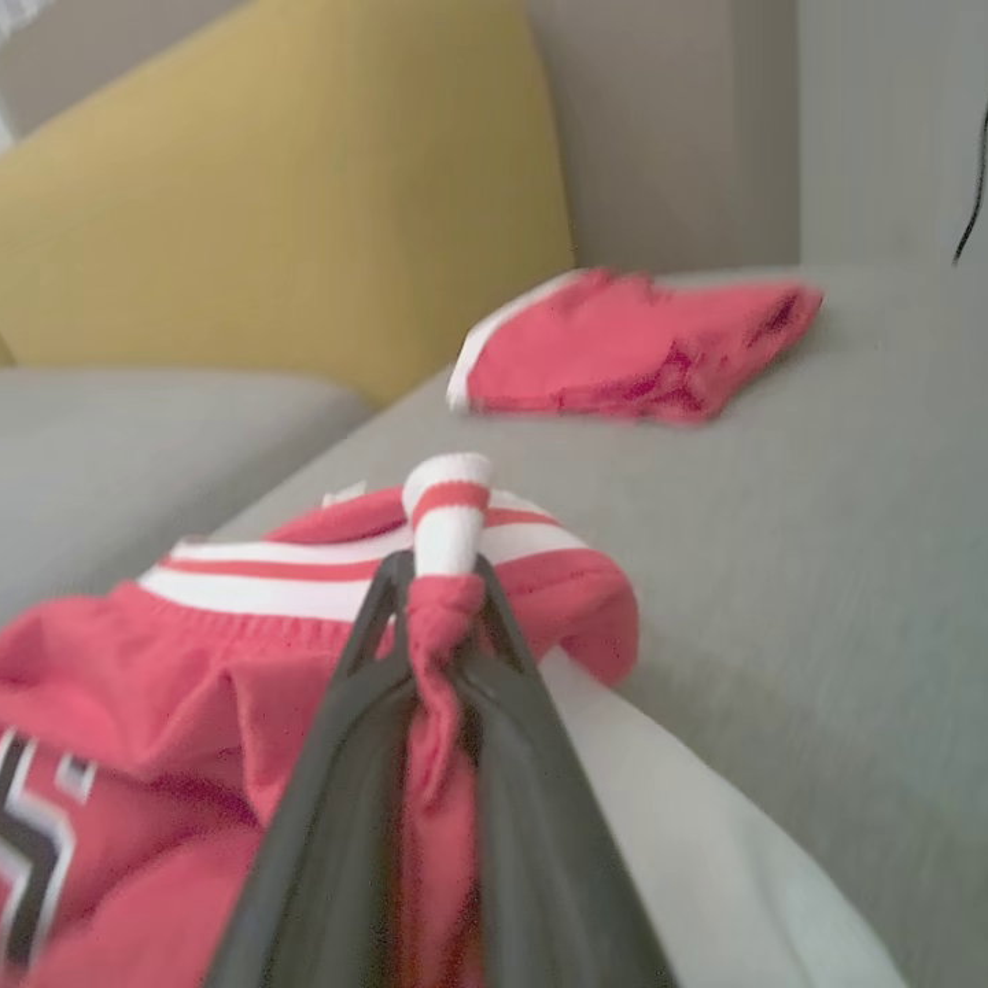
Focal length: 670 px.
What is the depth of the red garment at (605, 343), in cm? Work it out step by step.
Physical span ≈ 16.7 cm
Opposite edges: (468, 336), (779, 353)
Apparent span = √((779 − 468)² + (353 − 336)²) = 311 px
Distance = focal length × physical span ÷ apparent span = 670 × 16.7 ÷ 311 = 36.0 cm
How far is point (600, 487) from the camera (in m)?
0.29
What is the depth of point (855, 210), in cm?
79.4
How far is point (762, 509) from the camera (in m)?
0.25
